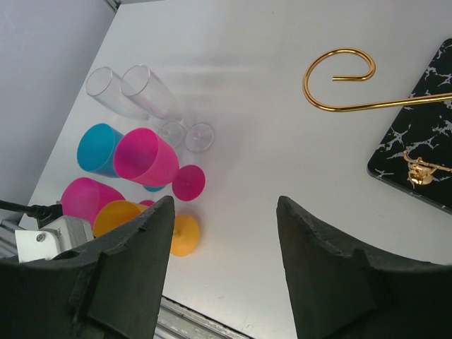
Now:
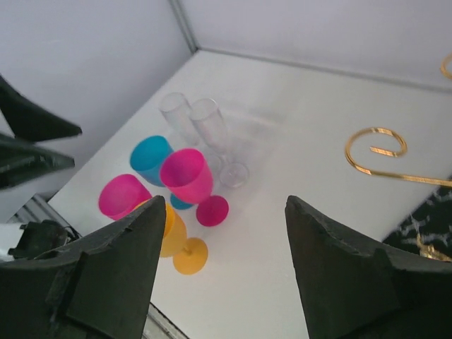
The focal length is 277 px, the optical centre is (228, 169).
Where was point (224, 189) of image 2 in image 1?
[194, 156]
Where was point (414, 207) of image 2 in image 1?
[393, 116]
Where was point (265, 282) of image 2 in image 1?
[262, 239]
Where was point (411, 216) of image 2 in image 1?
[391, 128]
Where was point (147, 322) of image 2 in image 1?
[160, 313]
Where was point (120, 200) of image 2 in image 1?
[84, 207]
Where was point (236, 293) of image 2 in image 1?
[237, 258]
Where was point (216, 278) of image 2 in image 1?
[213, 250]
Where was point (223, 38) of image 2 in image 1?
out of view
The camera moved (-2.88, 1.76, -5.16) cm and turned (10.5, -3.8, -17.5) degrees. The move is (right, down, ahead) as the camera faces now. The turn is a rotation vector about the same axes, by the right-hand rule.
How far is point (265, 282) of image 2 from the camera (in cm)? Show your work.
In image 1: (262, 239)
Lens distortion: small
With the camera's turn undone = (262, 239) rotated by (-10.5, 3.8, 17.5) degrees = (251, 307)
Parallax in y = 307 − 282 = 25 px
Pixels from centre = 307 − 169 = 138 px
Depth = (focal length × move down − pixels from centre × move ahead) / parallax = (277 × 1.76 − 138 × (-5.16)) / 25 = (487.52 − (-712.08)) / 25 = 1199.6 / 25 = 48.0 cm
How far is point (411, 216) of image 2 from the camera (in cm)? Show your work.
In image 1: (391, 128)
Lens distortion: small
With the camera's turn undone = (391, 128) rotated by (-10.5, 3.8, 17.5) degrees = (415, 234)
Parallax in y = 234 − 216 = 18 px
Pixels from centre = 234 − 169 = 65 px
Depth = (focal length × move down − pixels from centre × move ahead) / parallax = (277 × 1.76 − 65 × (-5.16)) / 18 = (487.52 − (-335.4)) / 18 = 822.92 / 18 = 45.7 cm
